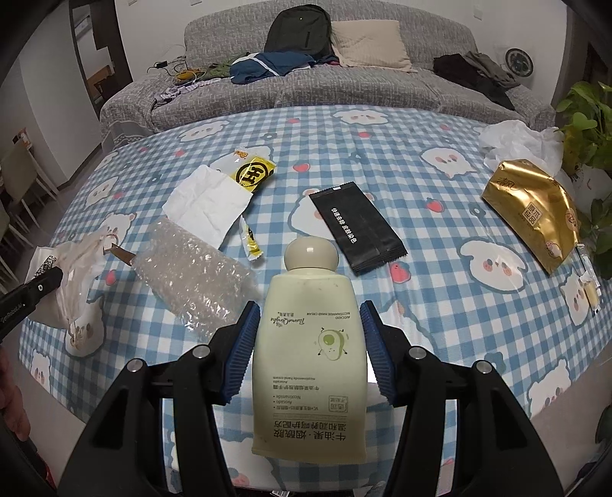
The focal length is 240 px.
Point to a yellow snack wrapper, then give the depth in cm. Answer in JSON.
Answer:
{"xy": [253, 172], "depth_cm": 28.0}

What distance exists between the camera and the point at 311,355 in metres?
0.10

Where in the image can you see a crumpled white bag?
(516, 142)

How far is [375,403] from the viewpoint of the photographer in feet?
0.48

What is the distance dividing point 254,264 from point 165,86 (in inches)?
50.01

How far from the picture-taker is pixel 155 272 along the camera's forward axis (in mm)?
185

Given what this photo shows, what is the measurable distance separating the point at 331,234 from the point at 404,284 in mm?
89

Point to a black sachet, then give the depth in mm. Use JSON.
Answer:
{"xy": [358, 229], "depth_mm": 238}

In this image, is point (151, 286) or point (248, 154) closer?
point (151, 286)

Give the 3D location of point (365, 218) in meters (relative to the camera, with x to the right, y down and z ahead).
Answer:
(0.057, -0.032, 0.245)

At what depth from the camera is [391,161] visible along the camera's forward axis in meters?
0.31

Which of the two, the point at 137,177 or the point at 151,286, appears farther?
the point at 137,177

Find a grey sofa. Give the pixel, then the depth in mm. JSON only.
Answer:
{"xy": [306, 77], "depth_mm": 766}

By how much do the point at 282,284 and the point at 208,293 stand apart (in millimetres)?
98

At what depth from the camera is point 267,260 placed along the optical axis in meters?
0.23

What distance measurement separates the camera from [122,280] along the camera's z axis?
0.21 meters

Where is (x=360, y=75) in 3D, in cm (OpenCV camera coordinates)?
(20.5, -73.4, 78.0)

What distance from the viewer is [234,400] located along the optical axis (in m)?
0.15

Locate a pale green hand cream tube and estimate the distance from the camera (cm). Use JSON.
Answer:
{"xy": [310, 363], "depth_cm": 9.7}

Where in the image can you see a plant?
(589, 126)

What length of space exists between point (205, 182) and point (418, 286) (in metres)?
0.27

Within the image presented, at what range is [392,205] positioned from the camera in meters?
0.26

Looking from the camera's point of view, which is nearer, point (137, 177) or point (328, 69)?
point (137, 177)
